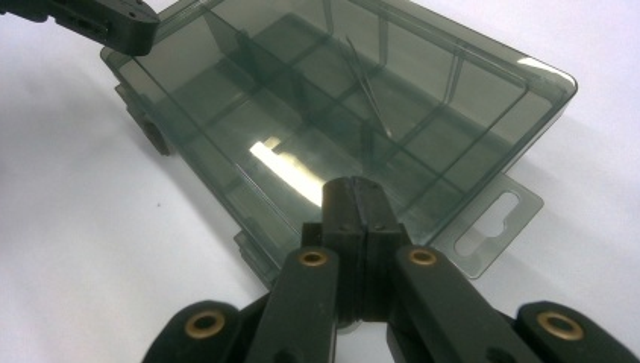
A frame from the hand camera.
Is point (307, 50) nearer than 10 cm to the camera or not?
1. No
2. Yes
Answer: 1
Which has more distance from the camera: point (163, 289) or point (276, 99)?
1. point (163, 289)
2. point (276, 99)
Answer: 2
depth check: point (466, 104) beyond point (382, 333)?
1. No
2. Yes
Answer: 2
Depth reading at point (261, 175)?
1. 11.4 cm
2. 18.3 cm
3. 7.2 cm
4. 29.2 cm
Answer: 2
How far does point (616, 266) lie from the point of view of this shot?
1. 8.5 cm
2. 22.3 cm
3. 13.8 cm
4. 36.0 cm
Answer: 3
